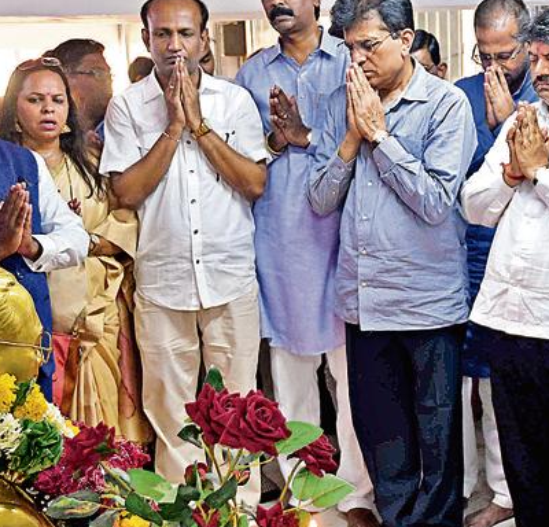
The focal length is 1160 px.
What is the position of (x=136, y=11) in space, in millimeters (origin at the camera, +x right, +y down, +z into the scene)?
(-586, -1071, 5012)

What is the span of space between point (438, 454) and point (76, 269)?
1.34m

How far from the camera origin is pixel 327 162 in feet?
12.8

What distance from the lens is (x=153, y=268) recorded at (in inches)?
158

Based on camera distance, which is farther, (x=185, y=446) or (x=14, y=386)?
(x=185, y=446)

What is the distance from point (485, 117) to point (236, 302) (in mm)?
1092

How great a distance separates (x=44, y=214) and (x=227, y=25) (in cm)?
324

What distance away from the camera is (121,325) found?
13.5 ft

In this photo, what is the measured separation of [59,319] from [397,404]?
3.79 feet

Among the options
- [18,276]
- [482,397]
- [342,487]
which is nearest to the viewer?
[342,487]

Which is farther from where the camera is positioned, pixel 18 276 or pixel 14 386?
pixel 18 276

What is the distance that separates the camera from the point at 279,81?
412cm

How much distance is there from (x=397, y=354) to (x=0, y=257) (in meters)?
1.30

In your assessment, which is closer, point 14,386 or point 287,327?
point 14,386

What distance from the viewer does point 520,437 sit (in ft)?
11.5

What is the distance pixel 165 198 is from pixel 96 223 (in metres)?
0.25

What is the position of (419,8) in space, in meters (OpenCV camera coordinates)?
(0.62, -1.08, 4.95)

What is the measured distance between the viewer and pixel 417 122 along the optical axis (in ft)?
12.1

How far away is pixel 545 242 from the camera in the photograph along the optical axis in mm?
3345

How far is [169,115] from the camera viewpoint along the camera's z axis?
155 inches

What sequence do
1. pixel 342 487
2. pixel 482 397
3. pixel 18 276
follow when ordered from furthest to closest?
pixel 482 397 → pixel 18 276 → pixel 342 487

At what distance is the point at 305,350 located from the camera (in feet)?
13.3

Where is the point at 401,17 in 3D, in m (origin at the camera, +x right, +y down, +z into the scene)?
(0.40, -0.77, 3.65)
